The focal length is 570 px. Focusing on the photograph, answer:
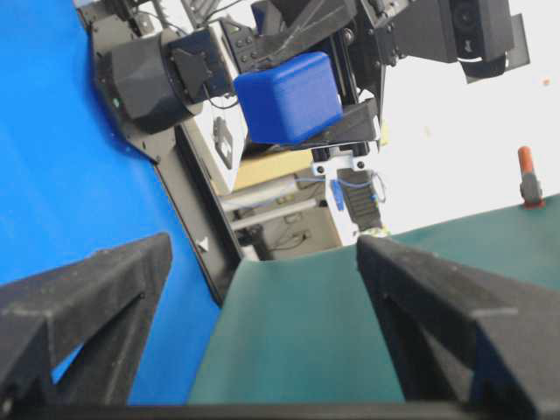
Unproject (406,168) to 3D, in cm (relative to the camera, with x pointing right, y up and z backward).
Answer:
(59.5, 22.4, -259.7)

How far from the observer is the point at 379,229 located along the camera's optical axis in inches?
90.56

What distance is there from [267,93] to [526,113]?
248.2 centimetres

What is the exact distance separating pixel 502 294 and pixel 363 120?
273mm

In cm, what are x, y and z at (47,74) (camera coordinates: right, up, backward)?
(-24.8, 15.5, -61.8)

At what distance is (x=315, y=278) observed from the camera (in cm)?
91.0

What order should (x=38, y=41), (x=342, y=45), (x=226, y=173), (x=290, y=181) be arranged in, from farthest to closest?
1. (x=290, y=181)
2. (x=226, y=173)
3. (x=38, y=41)
4. (x=342, y=45)

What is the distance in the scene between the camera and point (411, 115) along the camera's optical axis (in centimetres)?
251.8

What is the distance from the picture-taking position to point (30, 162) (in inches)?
21.76

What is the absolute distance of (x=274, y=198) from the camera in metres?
2.497

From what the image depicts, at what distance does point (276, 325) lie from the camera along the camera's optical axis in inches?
32.32

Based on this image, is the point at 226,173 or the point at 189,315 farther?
the point at 226,173

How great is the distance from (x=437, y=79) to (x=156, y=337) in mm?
2100

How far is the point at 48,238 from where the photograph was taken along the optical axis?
55.3 cm

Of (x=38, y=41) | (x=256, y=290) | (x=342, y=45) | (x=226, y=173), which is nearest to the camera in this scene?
(x=342, y=45)

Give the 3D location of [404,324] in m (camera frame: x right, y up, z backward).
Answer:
(0.029, -0.024, -0.130)

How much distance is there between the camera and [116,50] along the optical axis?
73.5 cm

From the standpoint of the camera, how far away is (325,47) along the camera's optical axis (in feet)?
1.169

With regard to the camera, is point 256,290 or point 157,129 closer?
point 157,129

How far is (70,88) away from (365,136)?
42.2 cm

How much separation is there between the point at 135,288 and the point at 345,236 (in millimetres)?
2147

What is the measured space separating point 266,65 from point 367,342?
1.699 ft
